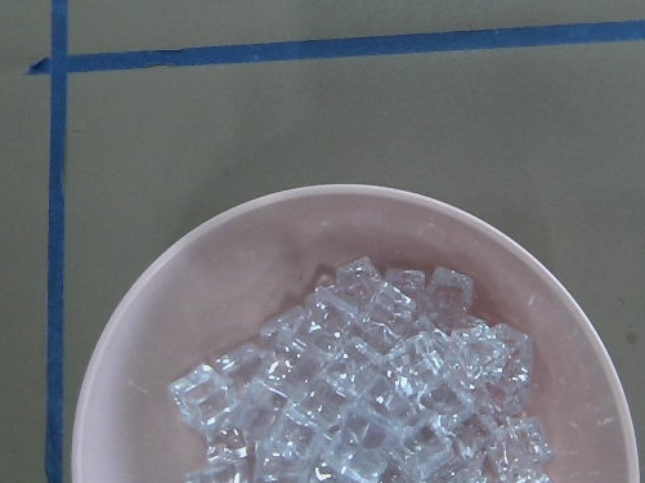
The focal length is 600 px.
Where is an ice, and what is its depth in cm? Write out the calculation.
Pixel: (202, 394)
Endpoints: (182, 377), (222, 417)
Span in pixels = sqrt((222 - 182)^2 + (417 - 377)^2) = 57 px
Real span: about 2.6 cm
Distance = focal length * real span / span in pixels = 600 * 2.6 / 57 = 27.4 cm
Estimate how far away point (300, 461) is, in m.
0.259
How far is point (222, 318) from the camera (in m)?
0.284
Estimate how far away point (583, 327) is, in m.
0.206
